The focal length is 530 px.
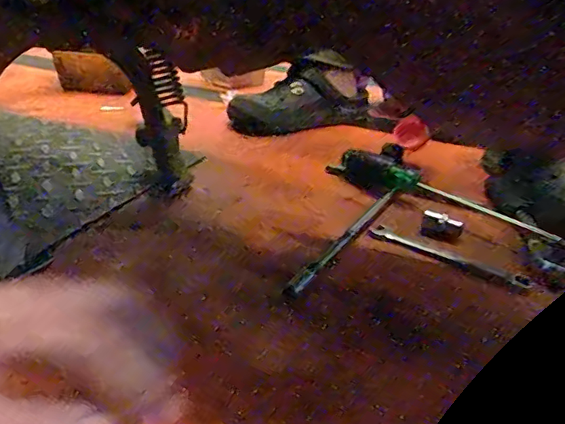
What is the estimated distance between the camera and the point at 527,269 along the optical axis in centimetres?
47.3

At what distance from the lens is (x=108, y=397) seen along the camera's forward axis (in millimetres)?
220

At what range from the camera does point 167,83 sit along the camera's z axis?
58.5 centimetres

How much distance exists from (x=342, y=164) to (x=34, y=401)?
1.674 feet

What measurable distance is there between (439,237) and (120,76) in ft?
2.092

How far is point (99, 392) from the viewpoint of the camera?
0.723ft

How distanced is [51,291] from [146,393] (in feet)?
0.204

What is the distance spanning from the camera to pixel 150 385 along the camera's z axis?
22.3 cm

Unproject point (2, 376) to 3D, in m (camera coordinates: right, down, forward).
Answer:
(-0.115, 0.067, 0.214)

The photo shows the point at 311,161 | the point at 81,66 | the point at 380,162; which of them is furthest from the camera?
the point at 81,66

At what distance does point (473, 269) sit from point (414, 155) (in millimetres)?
327

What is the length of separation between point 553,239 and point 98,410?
44.0 centimetres

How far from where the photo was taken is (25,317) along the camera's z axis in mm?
223

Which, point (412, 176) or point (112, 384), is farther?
point (412, 176)

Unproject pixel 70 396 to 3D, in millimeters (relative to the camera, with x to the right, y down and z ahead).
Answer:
(-88, 77, 218)

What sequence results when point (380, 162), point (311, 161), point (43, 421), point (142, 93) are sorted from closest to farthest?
point (43, 421)
point (142, 93)
point (380, 162)
point (311, 161)

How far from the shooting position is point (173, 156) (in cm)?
61.4

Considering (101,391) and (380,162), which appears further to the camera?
(380,162)

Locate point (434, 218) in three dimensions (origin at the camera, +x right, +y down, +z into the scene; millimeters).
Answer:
(158, 7, 553)

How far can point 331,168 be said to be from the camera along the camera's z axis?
2.231ft

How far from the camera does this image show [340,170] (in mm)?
676

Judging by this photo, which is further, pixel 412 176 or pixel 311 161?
pixel 311 161

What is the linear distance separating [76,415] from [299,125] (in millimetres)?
643
